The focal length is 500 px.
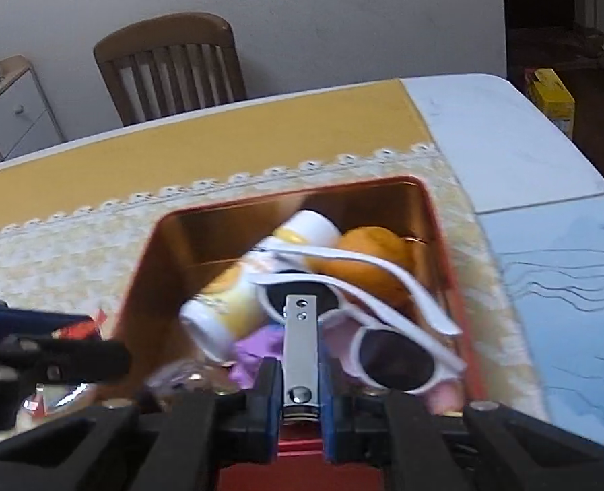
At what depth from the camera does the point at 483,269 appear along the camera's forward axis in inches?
12.79

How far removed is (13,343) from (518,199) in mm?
363

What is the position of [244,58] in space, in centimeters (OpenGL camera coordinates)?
(-14.9, 48.2, -123.3)

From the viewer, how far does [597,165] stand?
1.569m

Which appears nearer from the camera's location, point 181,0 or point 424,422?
point 424,422

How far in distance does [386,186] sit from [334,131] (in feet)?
0.673

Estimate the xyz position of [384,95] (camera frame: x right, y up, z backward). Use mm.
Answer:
(95, 172, -554)

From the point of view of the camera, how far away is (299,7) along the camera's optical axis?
1.152m

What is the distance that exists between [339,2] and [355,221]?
100.2cm

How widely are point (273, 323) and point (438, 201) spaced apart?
0.183 meters

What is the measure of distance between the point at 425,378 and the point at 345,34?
113.7 centimetres

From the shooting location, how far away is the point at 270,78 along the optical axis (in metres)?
1.271

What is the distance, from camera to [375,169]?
1.449 feet

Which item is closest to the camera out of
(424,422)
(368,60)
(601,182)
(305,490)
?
(424,422)

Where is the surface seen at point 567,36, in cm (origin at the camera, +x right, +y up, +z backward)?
(150.7, 119.2, -239.5)

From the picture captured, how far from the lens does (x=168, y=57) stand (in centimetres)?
117.4

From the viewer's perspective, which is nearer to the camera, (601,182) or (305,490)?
(305,490)

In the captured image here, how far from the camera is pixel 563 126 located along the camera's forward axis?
4.534ft

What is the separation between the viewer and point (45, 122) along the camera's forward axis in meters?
1.239

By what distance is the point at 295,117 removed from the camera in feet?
1.810

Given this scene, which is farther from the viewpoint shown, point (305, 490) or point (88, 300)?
point (88, 300)

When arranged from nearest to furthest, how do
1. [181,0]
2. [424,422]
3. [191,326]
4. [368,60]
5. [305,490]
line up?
[424,422]
[305,490]
[191,326]
[181,0]
[368,60]

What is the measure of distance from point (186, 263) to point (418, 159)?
0.224m
